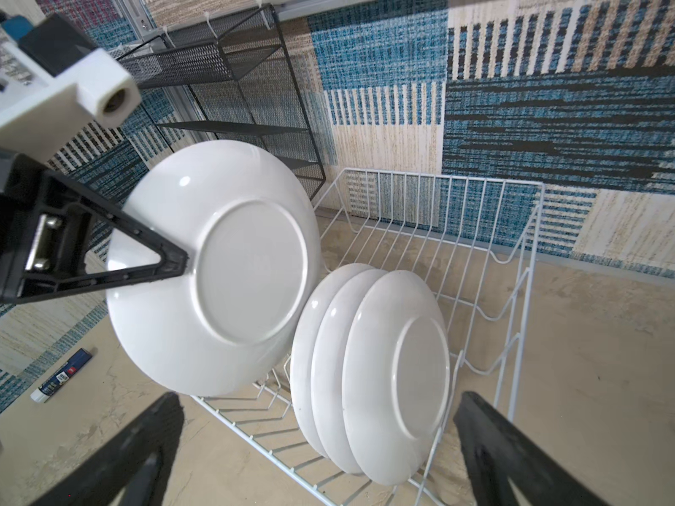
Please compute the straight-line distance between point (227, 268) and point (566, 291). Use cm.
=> The distance is about 47.5 cm.
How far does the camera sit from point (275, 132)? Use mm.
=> I'd say 554 mm.
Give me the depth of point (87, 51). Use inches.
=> Estimated at 5.9 in.
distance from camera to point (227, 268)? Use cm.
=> 20.9 cm.
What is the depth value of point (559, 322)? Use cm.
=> 41.0 cm.
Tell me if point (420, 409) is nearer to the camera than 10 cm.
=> No
